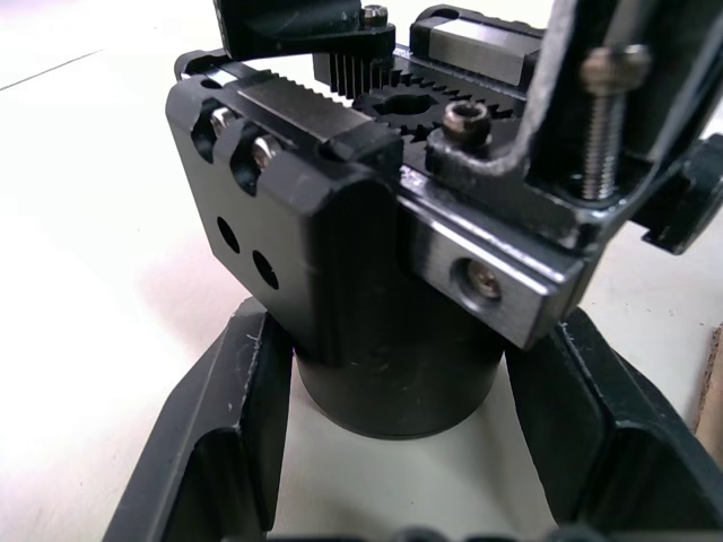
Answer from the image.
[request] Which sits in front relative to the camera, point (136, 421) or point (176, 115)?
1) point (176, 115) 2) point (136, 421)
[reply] 1
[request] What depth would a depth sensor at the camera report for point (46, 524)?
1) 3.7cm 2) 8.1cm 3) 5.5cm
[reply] 2
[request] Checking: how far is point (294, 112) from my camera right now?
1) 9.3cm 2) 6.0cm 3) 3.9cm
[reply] 2
